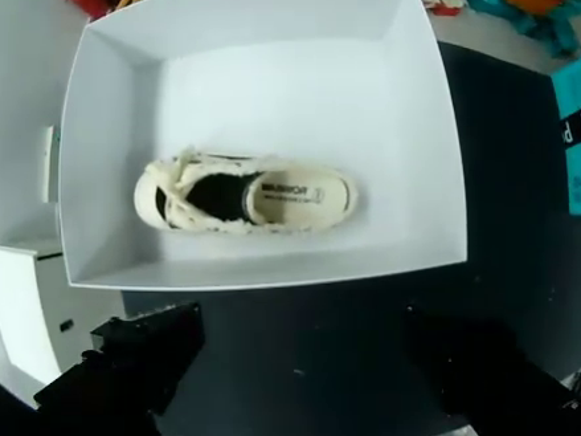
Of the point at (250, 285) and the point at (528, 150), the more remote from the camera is the point at (528, 150).
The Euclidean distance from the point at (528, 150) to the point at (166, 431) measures eighty-one centimetres.
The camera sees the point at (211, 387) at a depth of thirty-six centimetres.
